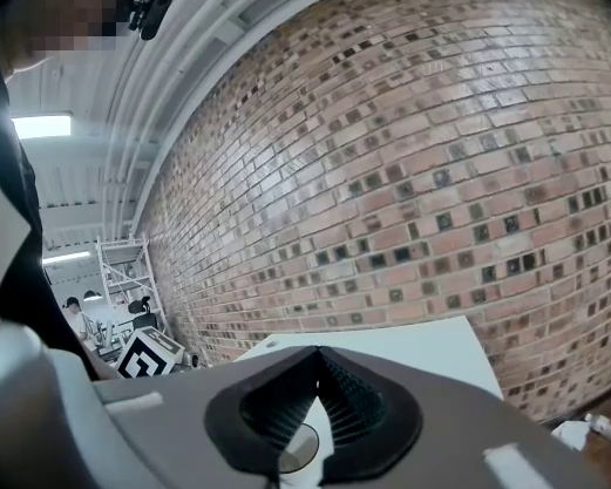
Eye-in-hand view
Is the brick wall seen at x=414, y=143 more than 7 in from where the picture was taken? Yep.
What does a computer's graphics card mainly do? It produces the images that are shown on the screen.
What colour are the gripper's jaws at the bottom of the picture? The gripper's jaws are black.
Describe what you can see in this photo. A black gripper is held over a pale tabletop beside a large brick wall, with a person standing close on the left and a workspace with shelving in the background.
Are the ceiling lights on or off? Switched on
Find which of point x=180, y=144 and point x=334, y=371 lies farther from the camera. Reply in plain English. Point x=180, y=144 is the farther one.
